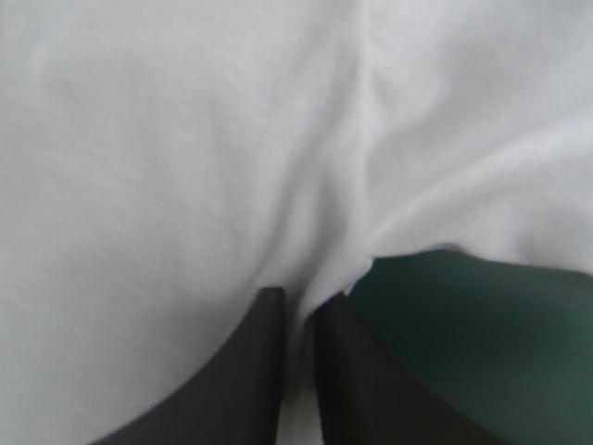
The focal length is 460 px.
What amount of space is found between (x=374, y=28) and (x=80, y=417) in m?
0.136

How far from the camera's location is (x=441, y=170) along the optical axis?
0.114m

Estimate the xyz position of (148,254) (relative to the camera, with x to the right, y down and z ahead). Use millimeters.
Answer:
(-42, 15, 131)

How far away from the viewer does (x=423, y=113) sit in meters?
0.117

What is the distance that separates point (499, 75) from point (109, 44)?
0.349ft

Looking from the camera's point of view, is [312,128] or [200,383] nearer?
[200,383]

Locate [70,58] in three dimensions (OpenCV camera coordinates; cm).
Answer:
(-6.5, -4.1, 13.4)

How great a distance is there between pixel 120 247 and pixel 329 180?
0.206ft

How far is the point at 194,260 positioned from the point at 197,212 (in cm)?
1.3

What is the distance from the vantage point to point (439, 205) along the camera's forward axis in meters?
0.115

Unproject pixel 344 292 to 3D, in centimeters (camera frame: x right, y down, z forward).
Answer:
(1.2, 2.3, 11.6)

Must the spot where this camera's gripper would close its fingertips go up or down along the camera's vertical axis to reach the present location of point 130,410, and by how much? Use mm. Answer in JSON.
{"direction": "down", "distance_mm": 28}

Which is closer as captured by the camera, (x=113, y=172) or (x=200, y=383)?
(x=200, y=383)

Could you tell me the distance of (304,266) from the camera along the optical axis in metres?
0.119

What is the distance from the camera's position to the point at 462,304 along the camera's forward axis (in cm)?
11.7

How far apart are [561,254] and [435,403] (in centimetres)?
6.4

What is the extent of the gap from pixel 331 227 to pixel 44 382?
3.84 inches

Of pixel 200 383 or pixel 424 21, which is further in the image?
pixel 424 21

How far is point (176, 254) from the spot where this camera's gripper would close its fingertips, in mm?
40

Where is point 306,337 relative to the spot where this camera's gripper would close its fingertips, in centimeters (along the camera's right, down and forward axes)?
(0.1, 0.3, -0.5)

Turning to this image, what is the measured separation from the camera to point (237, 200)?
125mm

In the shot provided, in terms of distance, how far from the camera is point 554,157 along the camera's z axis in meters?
0.112

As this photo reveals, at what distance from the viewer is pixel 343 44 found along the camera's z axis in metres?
0.119

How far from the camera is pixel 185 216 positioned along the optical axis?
0.420ft

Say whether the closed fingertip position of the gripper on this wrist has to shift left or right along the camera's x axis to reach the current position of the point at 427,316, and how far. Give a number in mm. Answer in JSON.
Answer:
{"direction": "right", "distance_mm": 33}
